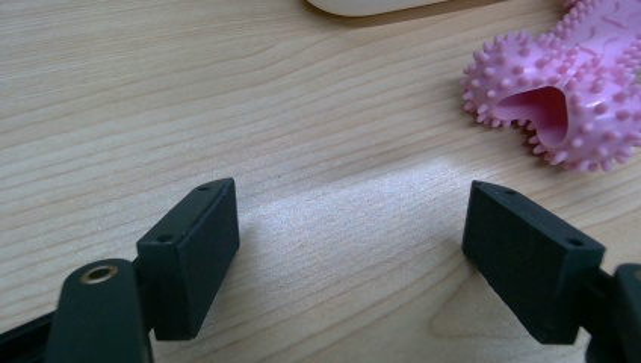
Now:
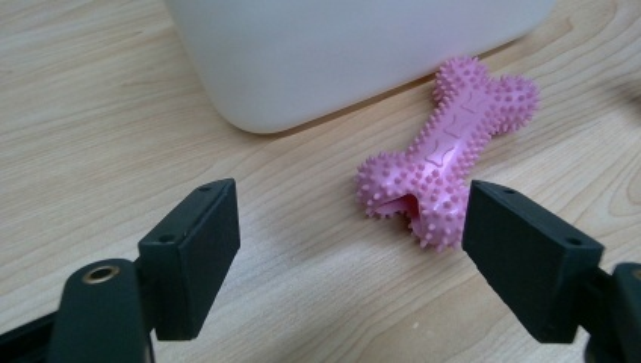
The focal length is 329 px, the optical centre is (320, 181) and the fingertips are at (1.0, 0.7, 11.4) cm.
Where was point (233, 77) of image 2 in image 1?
out of view
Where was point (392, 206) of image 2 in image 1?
[512, 110]
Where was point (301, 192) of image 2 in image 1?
[385, 88]
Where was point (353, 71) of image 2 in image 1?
out of view
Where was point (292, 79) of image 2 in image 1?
out of view
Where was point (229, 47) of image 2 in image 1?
out of view
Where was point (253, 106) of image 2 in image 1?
out of view
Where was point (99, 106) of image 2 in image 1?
out of view
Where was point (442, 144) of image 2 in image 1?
[601, 32]
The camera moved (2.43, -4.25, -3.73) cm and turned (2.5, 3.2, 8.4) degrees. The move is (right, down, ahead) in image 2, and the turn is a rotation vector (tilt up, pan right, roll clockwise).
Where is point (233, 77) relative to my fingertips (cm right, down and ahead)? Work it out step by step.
Same point in image 1: out of view, so can't triangulate
Depth ≈ 15.3 cm
Right of the camera = (x − centre x) × depth / focal length = (233 − 320) × 15.3 / 329 = -4.0 cm
Down from the camera = (y − centre y) × depth / focal length = (77 − 181) × 15.3 / 329 = -4.8 cm
Offset = (right, down, depth) − fingertips = (-4.0, -4.8, 15.3) − (1.0, 0.7, 11.4) = (-5.0, -5.5, 3.9) cm
Between the fingers? no
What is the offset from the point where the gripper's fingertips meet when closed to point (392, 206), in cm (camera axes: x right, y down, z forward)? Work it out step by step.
Same point in image 1: (512, 110)
Lens distortion: small
Corrected for the turn = (512, 110) rotated by (-2.5, -3.2, -8.4) degrees = (476, 102)
Shift in y = 102 − 206 = -104 px
Pixels from centre = 102 − 181 = -79 px
Depth = (focal length × move down − pixels from centre × move ahead) / shift = (329 × (-4.25) − (-79) × (-3.73)) / (-104) = (-1398.25 − 294.67) / (-104) = -1692.92 / (-104) = 16.3 cm
Right of the camera = (x − centre x) × depth / focal length = (392 − 320) × 16.3 / 329 = 3.6 cm
Down from the camera = (y − centre y) × depth / focal length = (206 − 181) × 16.3 / 329 = 1.2 cm
Offset = (right, down, depth) − fingertips = (3.6, 1.2, 16.3) − (1.0, 0.7, 11.4) = (2.6, 0.5, 4.9) cm
Between the fingers? no
